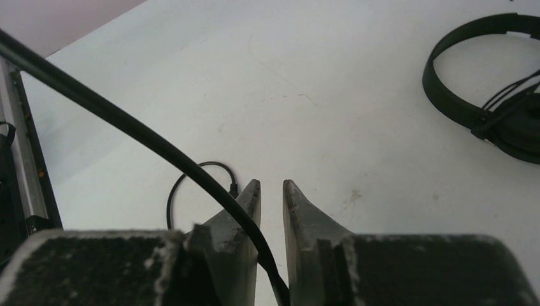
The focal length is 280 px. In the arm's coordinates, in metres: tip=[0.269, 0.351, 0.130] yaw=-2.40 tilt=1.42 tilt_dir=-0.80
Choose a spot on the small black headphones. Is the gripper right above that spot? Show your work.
Small black headphones: pixel (505, 124)
Spot straight below the gripper: (297, 238)
Offset right in the picture ≈ 0.188 m
Offset up in the picture ≈ 0.079 m
Picture right, in the arm's axes = (cos(yaw), sin(yaw)) = (cos(-2.40), sin(-2.40)) = (-0.737, -0.675)
Picture up, in the arm's axes = (-sin(yaw), cos(yaw)) = (0.675, -0.737)
Move = offset right · picture right + offset up · picture up = 0.188 · (-0.737, -0.675) + 0.079 · (0.675, -0.737) = (-0.085, -0.185) m
Target = tip + move = (0.269, 0.351) + (-0.085, -0.185) = (0.184, 0.166) m
Length of the move = √((-0.085)² + (-0.185)²) = 0.204 m
Lined up (within 0.02 m)? 0.204 ≥ 0.02, so no
